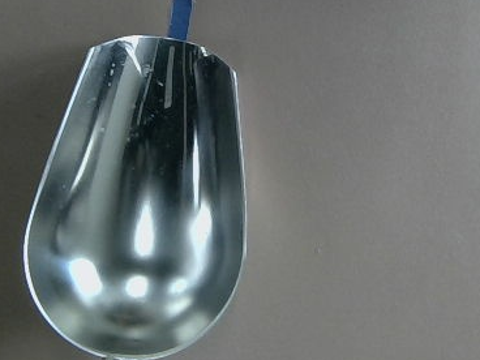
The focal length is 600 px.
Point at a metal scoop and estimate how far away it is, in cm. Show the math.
Position in the image: (136, 238)
Endpoints: (26, 233), (244, 233)
Apparent span = 244 − 26 = 218 px
Real span ≈ 9.8 cm
Depth = focal length × real span / apparent span = 600 × 9.8 / 218 = 27.0 cm
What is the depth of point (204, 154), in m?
0.29
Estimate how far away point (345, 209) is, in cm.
31.6
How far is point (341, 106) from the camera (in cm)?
31.4
